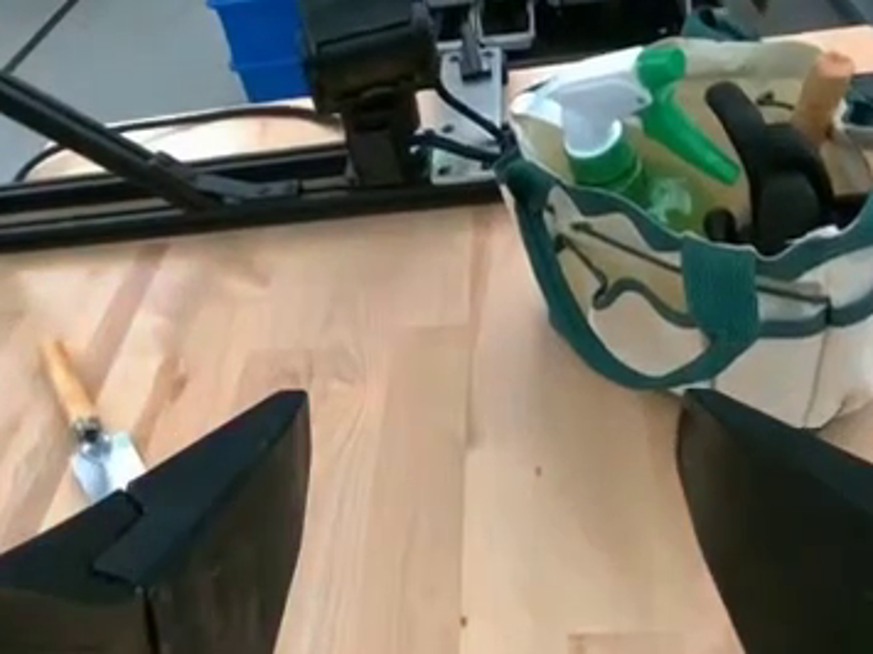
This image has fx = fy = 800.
<question>Which gripper-frame move puts the fingers right at the wooden handle at <827, 84>? Answer in cm. Return JSON. Positive means right and up and forward.</question>
<answer>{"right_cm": 15.7, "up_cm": 2.0, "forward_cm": 23.4}</answer>
<question>what sideways move puts the gripper in line with the trowel at <104, 463>? Answer in cm. Return JSON. Count right as positive.</question>
<answer>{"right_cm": -18.7}</answer>
<question>How far in the gripper's pointing direction does the trowel at <104, 463> lie beyond the fingertips? Answer in cm. Return JSON.</question>
<answer>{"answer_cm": 29.2}</answer>
